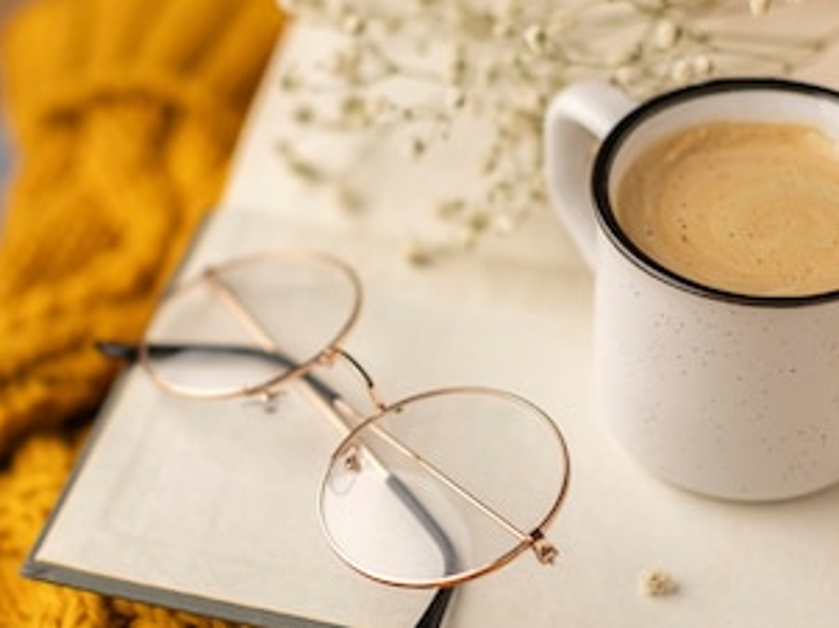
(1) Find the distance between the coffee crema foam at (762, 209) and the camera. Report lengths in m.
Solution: Looks like 0.671 m.
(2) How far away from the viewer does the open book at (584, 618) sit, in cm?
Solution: The depth is 67.1 cm.
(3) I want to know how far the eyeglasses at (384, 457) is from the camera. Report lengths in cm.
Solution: Its depth is about 69.9 cm.
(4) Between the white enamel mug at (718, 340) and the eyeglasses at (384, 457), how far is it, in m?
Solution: Approximately 0.099 m.
